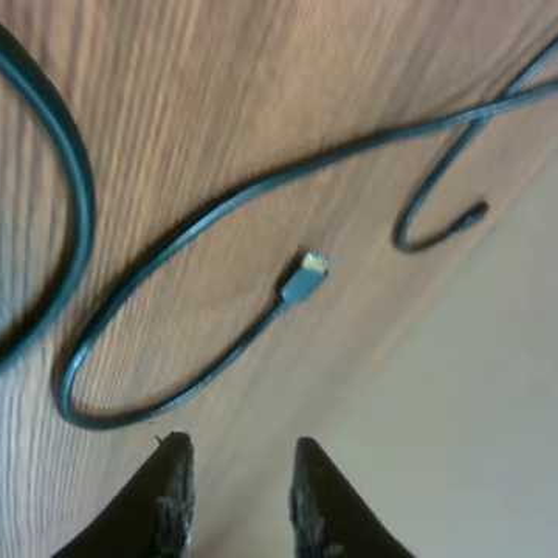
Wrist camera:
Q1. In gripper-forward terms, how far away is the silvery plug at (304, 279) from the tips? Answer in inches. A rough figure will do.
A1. ~5 in

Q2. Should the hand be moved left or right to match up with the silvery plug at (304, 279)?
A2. Right

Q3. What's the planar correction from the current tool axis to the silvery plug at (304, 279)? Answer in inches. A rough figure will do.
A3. 1 in right / 1 in down

